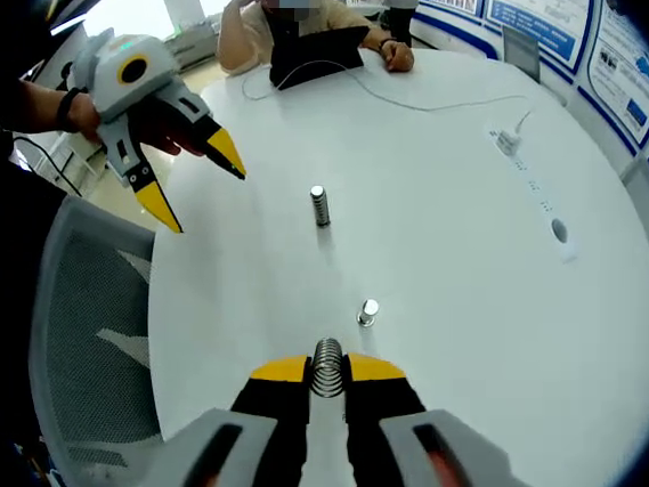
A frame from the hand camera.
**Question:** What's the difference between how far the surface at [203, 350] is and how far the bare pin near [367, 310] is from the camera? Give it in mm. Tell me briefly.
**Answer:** Roughly 47 mm farther from the camera.

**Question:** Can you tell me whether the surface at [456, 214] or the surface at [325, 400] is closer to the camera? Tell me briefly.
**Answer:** That would be the surface at [325, 400].

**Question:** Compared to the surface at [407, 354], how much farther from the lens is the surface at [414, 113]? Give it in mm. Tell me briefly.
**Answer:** By about 159 mm.

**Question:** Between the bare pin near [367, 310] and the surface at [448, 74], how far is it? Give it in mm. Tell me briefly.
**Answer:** Best guess: 622 mm.

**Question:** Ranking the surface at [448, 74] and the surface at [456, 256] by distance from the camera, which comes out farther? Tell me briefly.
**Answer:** The surface at [448, 74] is the more distant one.

